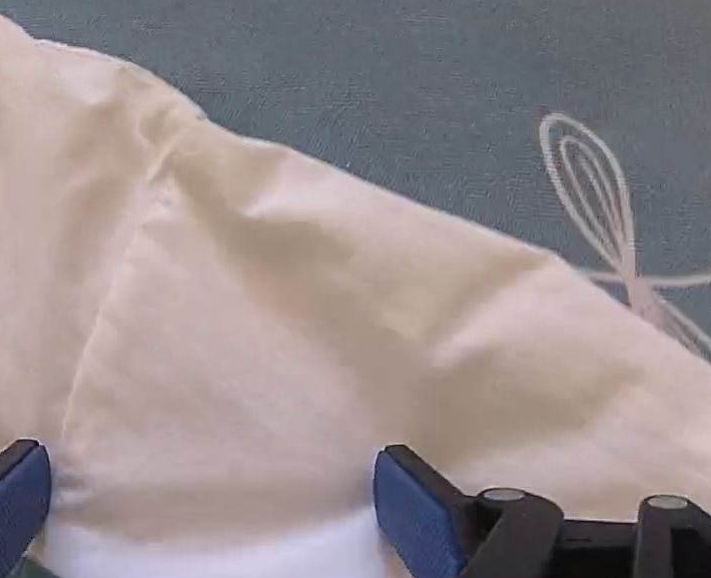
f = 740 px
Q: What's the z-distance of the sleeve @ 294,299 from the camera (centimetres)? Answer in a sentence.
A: The depth of the sleeve @ 294,299 is 16.7 cm.
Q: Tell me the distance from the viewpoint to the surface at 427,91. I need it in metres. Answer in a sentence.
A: The z-distance from the camera to the surface at 427,91 is 0.220 m.
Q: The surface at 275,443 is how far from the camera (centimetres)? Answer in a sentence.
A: The z-distance from the camera to the surface at 275,443 is 15.0 cm.
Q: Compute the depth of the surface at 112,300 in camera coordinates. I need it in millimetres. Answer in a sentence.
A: The surface at 112,300 sits 161 mm from the camera.
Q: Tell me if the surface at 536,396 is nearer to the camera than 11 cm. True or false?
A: false
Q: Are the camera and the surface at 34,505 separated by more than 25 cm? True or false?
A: false
